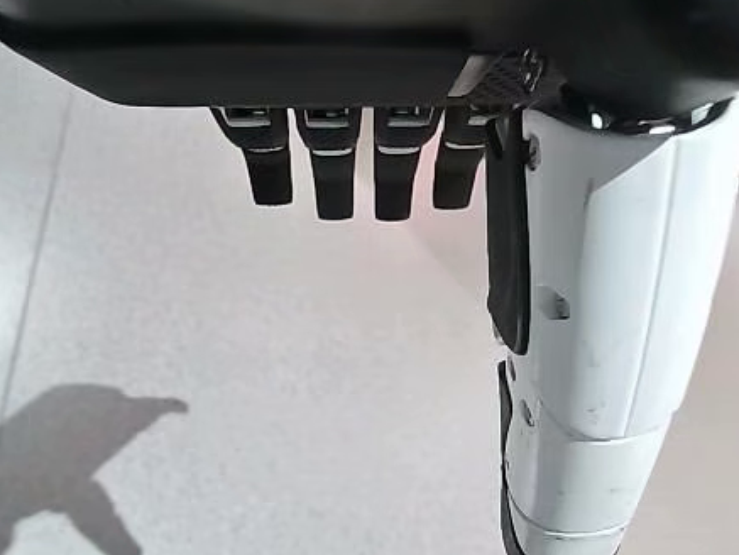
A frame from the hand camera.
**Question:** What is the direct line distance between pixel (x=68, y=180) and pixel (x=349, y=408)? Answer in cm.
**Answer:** 42.4cm

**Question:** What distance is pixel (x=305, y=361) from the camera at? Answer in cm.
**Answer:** 67.4cm

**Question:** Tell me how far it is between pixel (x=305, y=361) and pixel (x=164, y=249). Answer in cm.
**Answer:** 21.3cm

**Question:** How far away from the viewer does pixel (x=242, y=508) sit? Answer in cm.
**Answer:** 54.9cm

